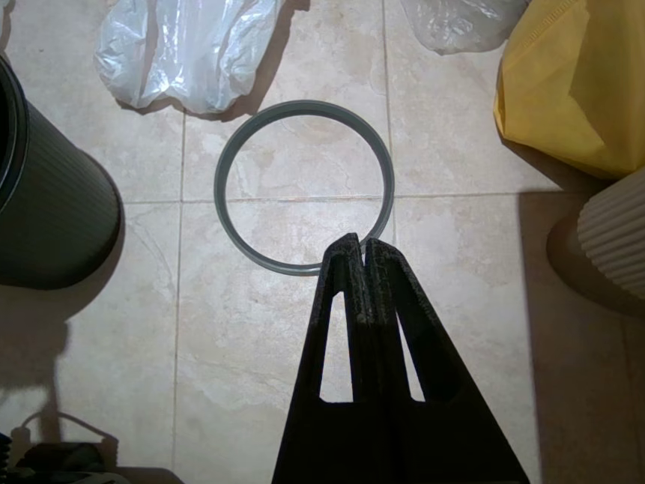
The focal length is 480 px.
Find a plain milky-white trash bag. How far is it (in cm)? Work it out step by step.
Location: (182, 47)
Edge pixels: (94, 56), (262, 56)
Size in pixels = 262 - 94 = 168 px
Actual size: about 23.0 cm
Distance = focal length * actual size / size in pixels = 480 * 23.0 / 168 = 65.7 cm
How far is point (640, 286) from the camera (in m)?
0.529
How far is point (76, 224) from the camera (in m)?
0.578
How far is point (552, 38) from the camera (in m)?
0.567
